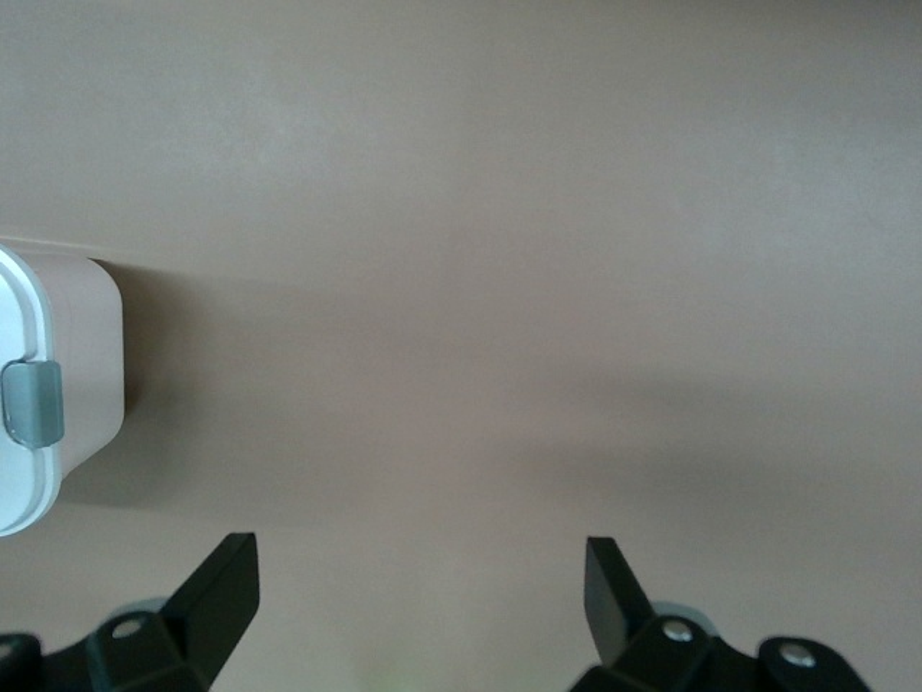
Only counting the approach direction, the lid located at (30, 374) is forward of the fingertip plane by 249 millimetres.
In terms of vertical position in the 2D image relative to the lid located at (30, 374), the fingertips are further down.
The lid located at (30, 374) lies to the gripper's left.
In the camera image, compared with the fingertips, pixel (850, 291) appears higher.
